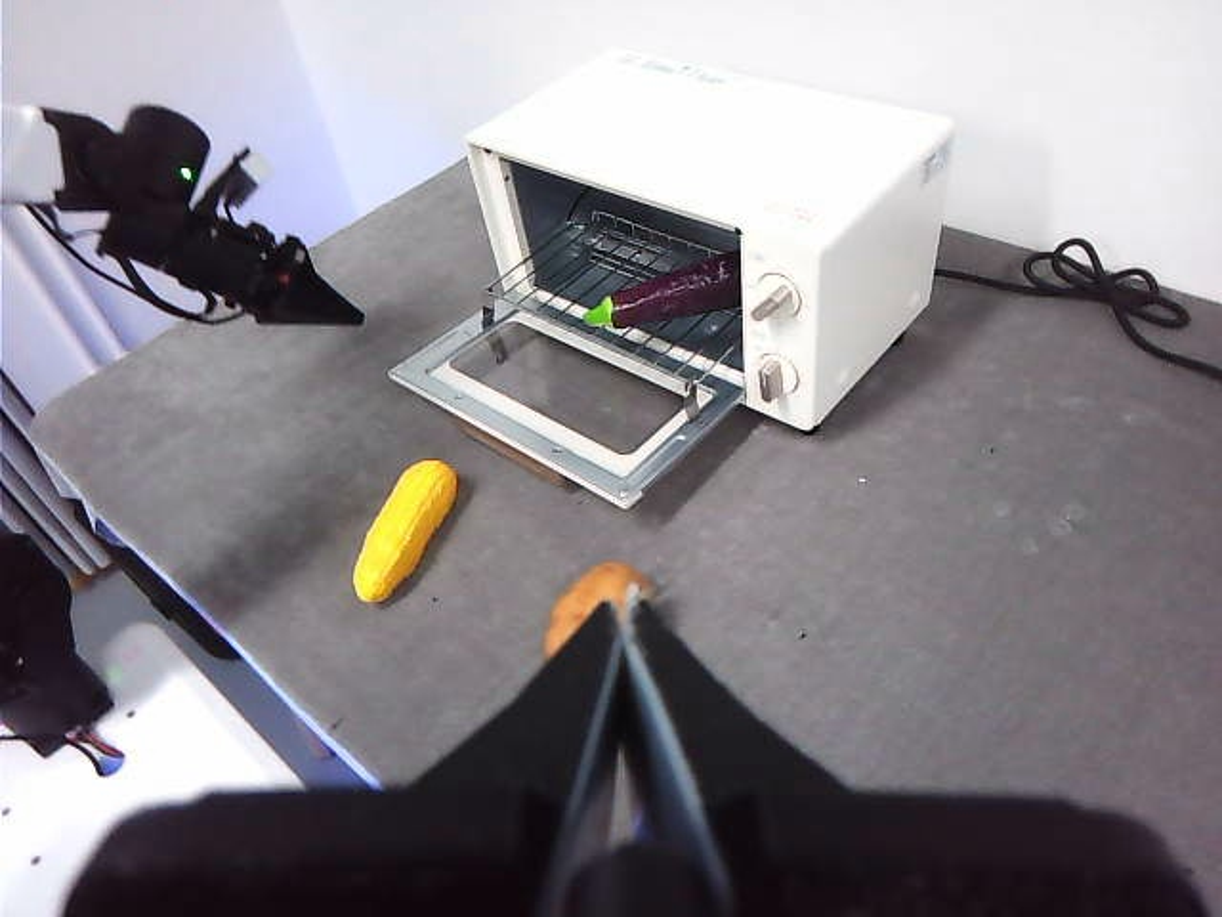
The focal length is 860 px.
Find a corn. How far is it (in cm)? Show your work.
Pixel: (417, 505)
Edges: (361, 599), (443, 463)
Apparent size = √((443 - 361)² + (599 - 463)²) = 159 px
True size ≈ 12.8 cm
Depth = focal length · true size / apparent size = 860 · 12.8 / 159 = 69.2 cm
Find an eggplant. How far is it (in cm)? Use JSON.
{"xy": [701, 287], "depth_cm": 71.6}
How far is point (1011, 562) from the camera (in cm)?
62.7
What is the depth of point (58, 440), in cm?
84.6
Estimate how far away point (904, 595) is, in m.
0.62
